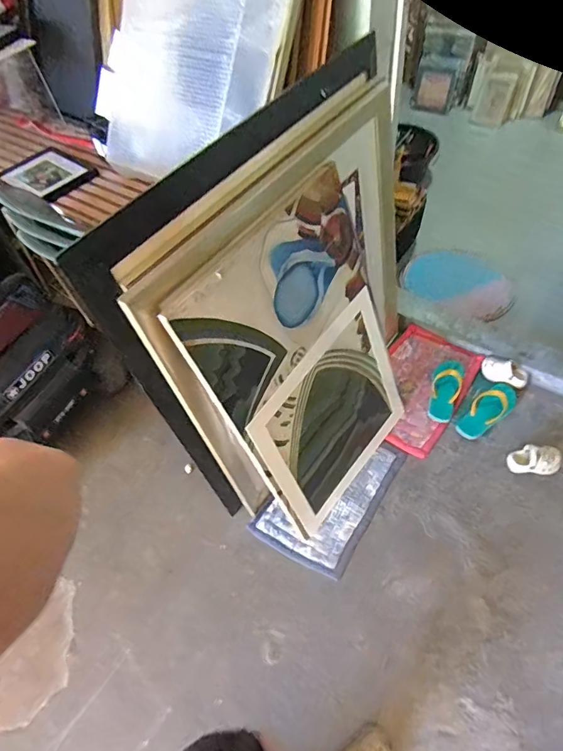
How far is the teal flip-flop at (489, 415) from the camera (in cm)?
164.4
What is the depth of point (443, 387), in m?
1.70
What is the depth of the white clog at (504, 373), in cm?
172.3
